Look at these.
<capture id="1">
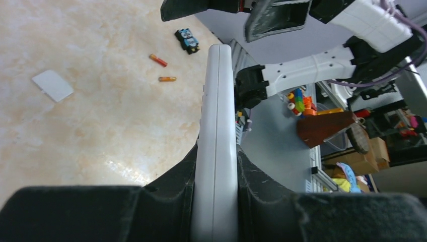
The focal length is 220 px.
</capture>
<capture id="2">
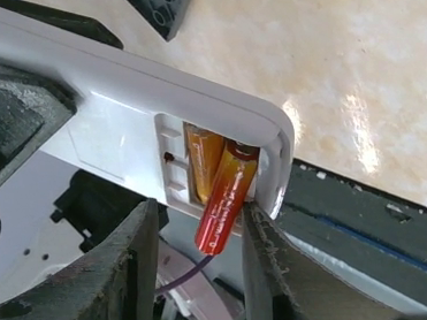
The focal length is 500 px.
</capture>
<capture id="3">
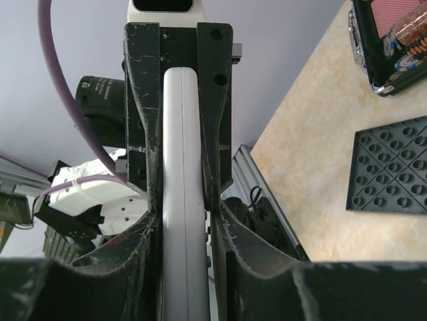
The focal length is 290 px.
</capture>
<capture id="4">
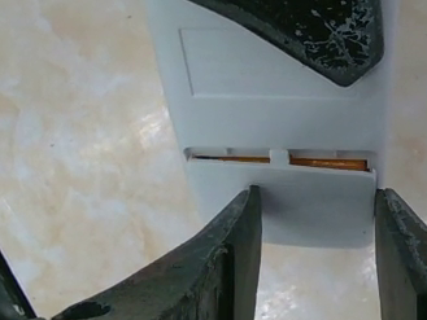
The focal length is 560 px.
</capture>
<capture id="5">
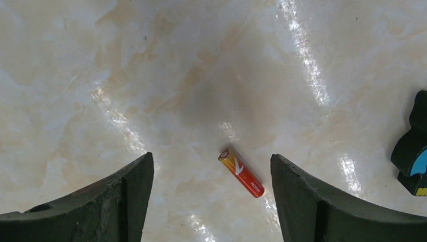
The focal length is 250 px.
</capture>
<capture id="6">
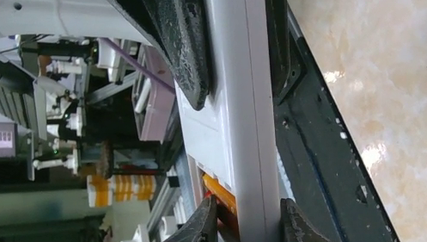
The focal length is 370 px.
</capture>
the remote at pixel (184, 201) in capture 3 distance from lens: 4.4 inches
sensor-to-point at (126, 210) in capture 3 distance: 18.8 inches
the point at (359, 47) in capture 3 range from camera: 19.3 inches
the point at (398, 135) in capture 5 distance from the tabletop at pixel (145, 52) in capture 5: 7.0 inches
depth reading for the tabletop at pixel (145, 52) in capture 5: 6.1 inches
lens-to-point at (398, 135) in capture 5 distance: 6.6 inches
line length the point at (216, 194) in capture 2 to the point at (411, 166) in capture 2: 8.3 inches
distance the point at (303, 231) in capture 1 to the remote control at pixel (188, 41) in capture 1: 24.2 inches
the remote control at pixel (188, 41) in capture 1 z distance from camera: 23.5 inches
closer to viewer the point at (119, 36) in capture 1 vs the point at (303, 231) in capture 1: the point at (303, 231) in capture 1
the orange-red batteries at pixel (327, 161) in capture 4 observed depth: 5.5 inches
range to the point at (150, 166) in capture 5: 5.5 inches
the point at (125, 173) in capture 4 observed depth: 10.7 inches
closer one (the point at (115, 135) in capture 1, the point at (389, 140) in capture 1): the point at (115, 135) in capture 1
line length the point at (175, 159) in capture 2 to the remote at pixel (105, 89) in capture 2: 1.2 inches
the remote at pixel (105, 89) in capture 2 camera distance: 5.2 inches
